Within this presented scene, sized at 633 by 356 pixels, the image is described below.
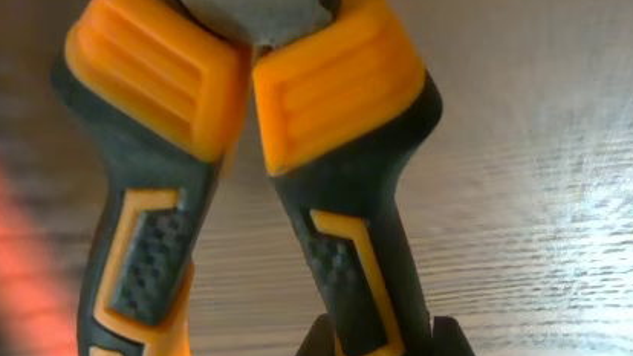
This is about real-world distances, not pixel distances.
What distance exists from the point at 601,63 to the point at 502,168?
0.036 meters

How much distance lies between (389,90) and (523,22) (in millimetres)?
68

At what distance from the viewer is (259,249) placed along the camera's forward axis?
0.155 meters

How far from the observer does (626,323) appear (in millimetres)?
145

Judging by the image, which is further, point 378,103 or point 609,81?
point 609,81

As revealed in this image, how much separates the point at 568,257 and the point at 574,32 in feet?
0.216

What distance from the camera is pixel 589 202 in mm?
127

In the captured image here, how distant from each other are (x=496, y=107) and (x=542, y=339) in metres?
0.083

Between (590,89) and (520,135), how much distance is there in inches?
0.79

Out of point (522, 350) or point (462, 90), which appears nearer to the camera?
point (462, 90)

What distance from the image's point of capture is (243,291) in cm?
16.5

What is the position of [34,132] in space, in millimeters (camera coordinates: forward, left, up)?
(147, 77, 13)

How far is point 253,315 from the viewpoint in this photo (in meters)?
0.170

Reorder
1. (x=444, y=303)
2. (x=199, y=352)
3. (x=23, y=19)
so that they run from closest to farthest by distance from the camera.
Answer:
(x=23, y=19) < (x=444, y=303) < (x=199, y=352)

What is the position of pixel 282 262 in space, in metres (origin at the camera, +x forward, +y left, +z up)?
(0.156, 0.010, -0.026)

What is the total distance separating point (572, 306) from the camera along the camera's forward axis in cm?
14.6

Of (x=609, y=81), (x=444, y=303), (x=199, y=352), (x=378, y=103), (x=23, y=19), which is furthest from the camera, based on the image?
(x=199, y=352)

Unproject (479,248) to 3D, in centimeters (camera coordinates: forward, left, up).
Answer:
(14.1, -4.8, -2.1)

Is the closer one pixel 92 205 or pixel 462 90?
pixel 462 90

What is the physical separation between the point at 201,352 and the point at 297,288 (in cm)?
4.8

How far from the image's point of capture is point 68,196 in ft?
0.514

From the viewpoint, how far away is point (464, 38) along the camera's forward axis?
113 millimetres

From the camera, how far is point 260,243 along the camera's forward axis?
6.07 inches
